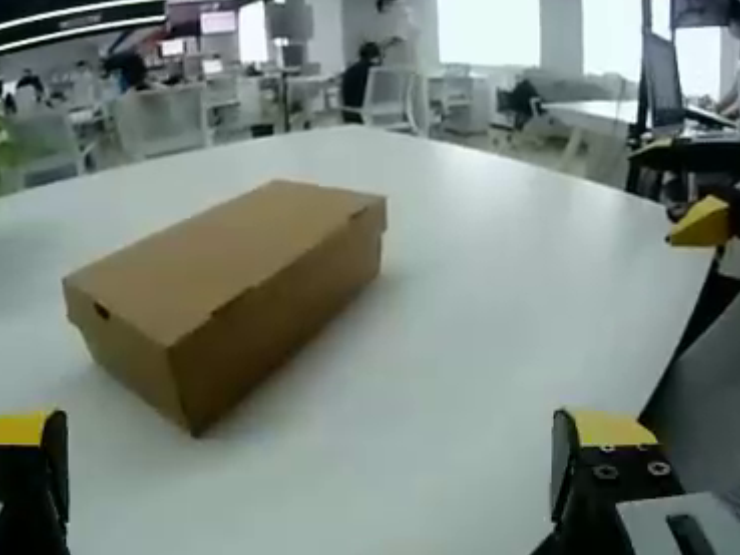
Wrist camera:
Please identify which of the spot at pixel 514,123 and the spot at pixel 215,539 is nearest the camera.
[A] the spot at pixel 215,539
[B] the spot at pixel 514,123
[A]

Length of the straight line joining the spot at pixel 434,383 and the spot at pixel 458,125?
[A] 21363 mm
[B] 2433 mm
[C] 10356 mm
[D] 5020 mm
[D]

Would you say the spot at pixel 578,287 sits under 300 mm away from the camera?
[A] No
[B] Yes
[A]

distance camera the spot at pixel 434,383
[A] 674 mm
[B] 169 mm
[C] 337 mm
[C]

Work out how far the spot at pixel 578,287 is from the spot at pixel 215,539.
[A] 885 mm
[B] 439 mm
[B]

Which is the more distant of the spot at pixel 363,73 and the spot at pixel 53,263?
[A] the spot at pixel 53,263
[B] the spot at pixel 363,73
[B]

